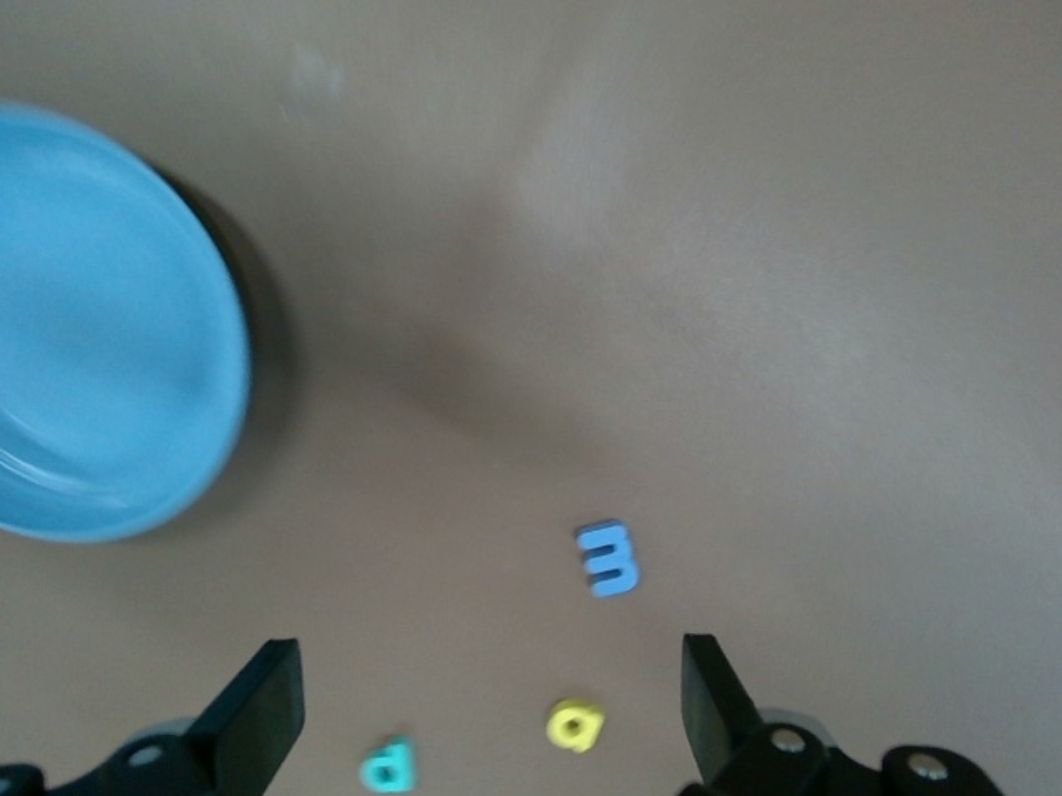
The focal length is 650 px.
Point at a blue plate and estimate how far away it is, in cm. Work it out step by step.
Location: (100, 347)
Opposite edges: (126, 150), (126, 536)
Apparent span = 536 - 150 = 386 px
Actual span ~ 18.5 cm
Distance from the camera = focal length * actual span / apparent span = 650 * 18.5 / 386 = 31.2 cm
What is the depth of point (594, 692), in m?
0.353
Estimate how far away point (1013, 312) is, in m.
0.294
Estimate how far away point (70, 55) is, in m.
0.293
